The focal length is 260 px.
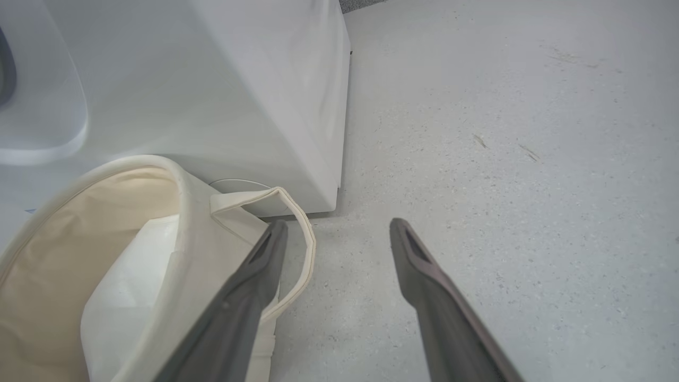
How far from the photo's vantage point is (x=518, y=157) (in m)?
0.38

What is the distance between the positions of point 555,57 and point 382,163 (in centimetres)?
37.4

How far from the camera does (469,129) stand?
1.427 feet

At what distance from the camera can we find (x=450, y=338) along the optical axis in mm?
62

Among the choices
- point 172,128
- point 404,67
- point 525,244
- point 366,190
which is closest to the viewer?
point 172,128

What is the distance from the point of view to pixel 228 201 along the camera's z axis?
0.26m

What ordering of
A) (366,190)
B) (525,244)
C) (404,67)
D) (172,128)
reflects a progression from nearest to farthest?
(172,128), (525,244), (366,190), (404,67)

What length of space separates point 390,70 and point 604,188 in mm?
430

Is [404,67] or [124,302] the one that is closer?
[124,302]

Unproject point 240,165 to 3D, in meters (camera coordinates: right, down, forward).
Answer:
(-0.113, -0.030, 0.307)

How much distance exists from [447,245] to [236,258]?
266 mm

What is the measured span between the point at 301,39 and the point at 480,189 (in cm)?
32.0

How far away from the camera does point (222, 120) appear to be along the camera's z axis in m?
0.24

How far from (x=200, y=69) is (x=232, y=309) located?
19.2 centimetres

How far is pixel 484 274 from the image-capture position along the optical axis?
0.32 m

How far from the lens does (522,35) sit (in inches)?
20.03

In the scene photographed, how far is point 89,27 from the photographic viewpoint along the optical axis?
0.554 feet

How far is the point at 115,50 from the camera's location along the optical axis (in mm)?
184

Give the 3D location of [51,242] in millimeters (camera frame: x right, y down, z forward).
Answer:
(-382, 69, 334)

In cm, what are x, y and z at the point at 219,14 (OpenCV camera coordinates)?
(-8.6, -12.9, 18.7)

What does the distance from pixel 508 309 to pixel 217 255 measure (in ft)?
1.05

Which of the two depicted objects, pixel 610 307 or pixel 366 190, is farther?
pixel 366 190

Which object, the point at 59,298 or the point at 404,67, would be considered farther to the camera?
the point at 404,67
